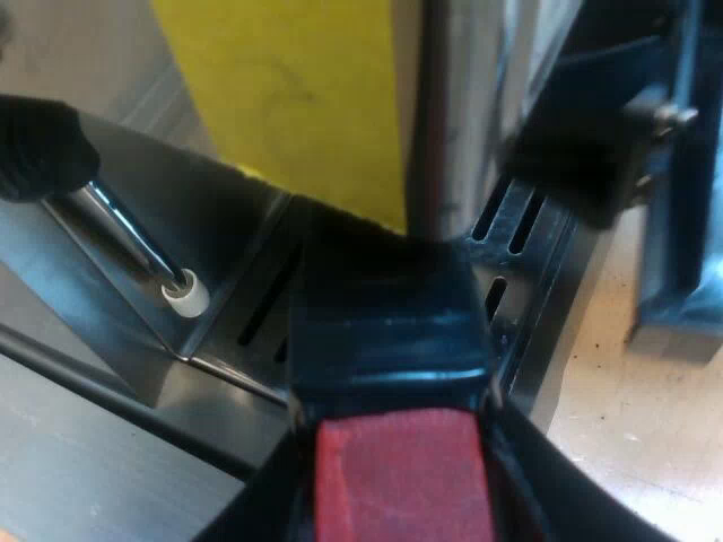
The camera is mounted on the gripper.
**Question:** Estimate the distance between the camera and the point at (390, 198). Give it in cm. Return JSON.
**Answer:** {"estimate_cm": 7.5}

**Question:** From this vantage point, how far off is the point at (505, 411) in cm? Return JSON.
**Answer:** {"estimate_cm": 10.5}

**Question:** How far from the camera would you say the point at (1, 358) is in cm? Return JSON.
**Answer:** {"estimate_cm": 26.7}

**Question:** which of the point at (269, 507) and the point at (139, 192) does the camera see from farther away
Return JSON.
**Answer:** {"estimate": "point at (139, 192)"}

